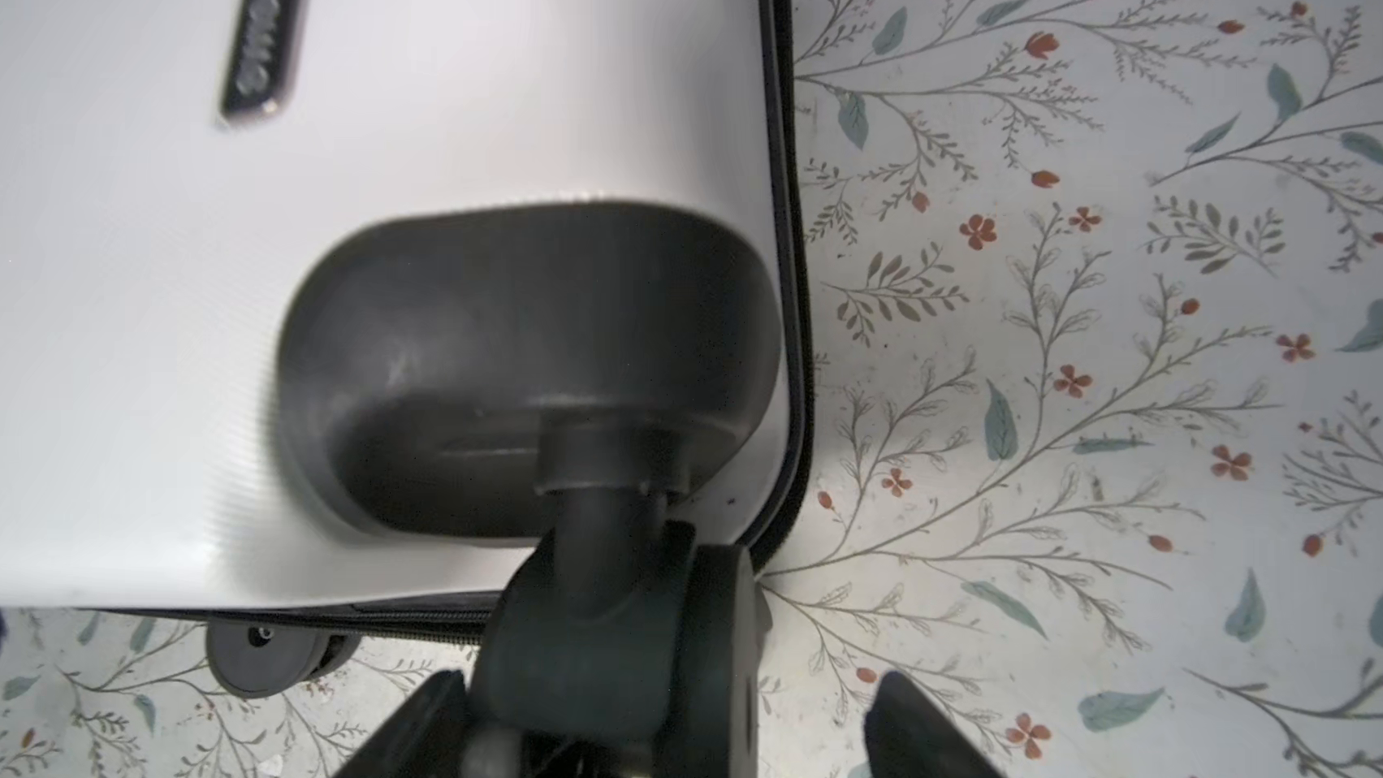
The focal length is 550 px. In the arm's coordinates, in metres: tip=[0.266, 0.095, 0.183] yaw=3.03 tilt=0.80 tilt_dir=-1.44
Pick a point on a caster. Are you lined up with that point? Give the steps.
Caster: pixel (261, 659)
Where the gripper would land if it went straight down: (663, 703)
Offset right in the picture ≈ -0.237 m
Offset up in the picture ≈ -0.015 m (measured in the arm's xy plane; from this camera angle, the point appears above the landing spot)
Picture right, in the arm's axes = (cos(yaw), sin(yaw)) = (cos(3.03), sin(3.03)) = (-0.994, 0.111)
Picture up, in the arm's axes = (-sin(yaw), cos(yaw)) = (-0.111, -0.994)
Move = offset right × picture right + offset up × picture up = -0.237 × (-0.994, 0.111) + (-0.015) × (-0.111, -0.994) = (0.237, -0.011) m
New position = tip + move = (0.266, 0.095) + (0.237, -0.011) = (0.503, 0.084) m
Distance to move = √(0.237² + (-0.011)²) = 0.237 m
Lined up (within 0.02 m)? 0.237 ≥ 0.02, so no
